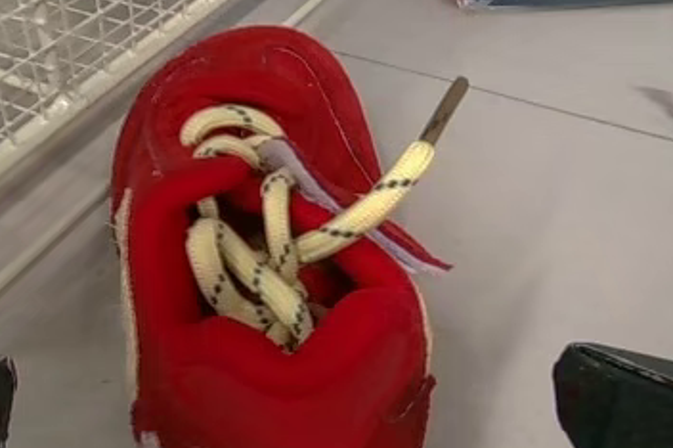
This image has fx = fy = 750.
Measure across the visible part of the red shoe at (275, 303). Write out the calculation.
Physical size ≈ 5.2 cm
Endpoints: (123, 287), (425, 320)
Size in pixels = √((425 − 123)² + (320 − 287)²) = 304 px
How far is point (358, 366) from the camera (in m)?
0.113
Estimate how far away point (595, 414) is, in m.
0.090
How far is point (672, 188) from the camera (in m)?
0.209
